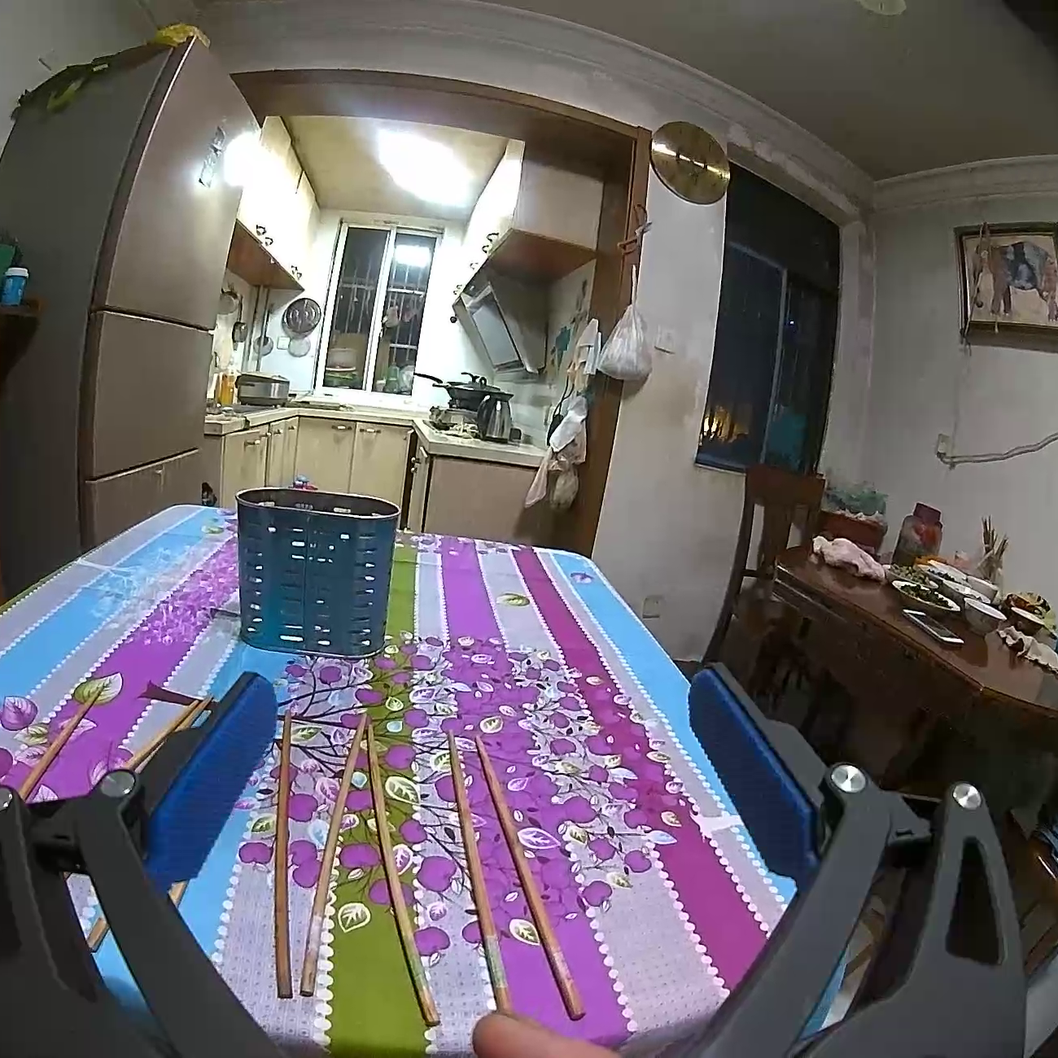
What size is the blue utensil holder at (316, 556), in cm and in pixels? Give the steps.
Real span ~ 15.7 cm
Edges: (304, 652), (319, 491)
Span in the image = sqrt((319 - 304)**2 + (652 - 491)**2) = 162 px
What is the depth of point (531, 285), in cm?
232.5
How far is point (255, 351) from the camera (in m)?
3.219
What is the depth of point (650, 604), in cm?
188.2
